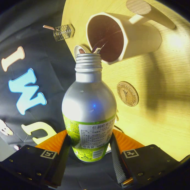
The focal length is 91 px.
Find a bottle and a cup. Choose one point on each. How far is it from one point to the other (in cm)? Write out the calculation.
Bottle: at (89, 106), depth ≈ 7.9 cm
Cup: at (124, 37), depth ≈ 7.0 cm
Offset in the image plane ≈ 8.8 cm
Depth offset = 7.9 - 7.0 = 0.9 cm
Distance = √(offset in the image plane² + depth offset²) = √(8.8² + 0.9²) = 8.8 cm
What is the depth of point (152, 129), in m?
0.238
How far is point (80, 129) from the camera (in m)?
0.086
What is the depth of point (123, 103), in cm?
34.0
